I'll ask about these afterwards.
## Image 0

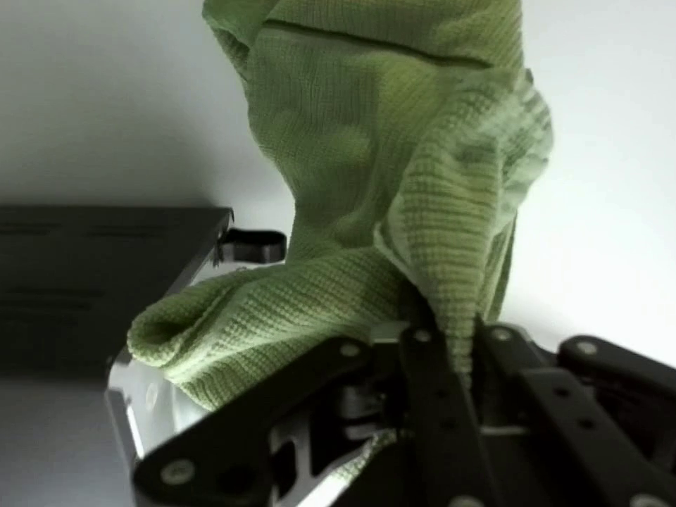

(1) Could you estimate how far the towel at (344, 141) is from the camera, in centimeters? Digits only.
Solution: 17.9
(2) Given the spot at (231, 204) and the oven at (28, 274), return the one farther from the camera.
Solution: spot at (231, 204)
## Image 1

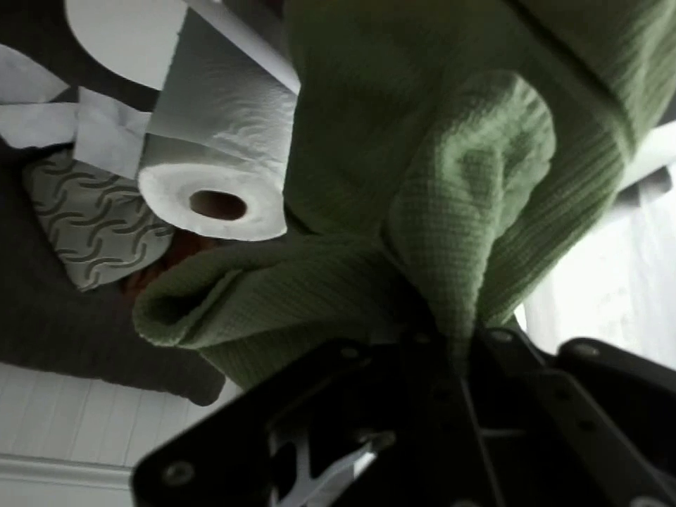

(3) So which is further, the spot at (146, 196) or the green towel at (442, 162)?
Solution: spot at (146, 196)
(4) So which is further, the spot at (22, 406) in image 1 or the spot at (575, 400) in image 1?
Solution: spot at (22, 406) in image 1
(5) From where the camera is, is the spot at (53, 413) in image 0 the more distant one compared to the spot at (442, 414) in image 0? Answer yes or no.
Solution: yes
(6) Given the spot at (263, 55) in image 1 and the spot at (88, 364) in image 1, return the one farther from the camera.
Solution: spot at (88, 364) in image 1
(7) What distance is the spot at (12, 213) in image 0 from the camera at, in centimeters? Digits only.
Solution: 35.2
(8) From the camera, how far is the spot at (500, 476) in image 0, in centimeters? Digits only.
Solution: 8.5
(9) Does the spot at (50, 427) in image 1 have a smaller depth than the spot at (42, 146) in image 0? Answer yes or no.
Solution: no
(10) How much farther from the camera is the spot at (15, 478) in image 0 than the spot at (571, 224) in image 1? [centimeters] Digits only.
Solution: 6.9
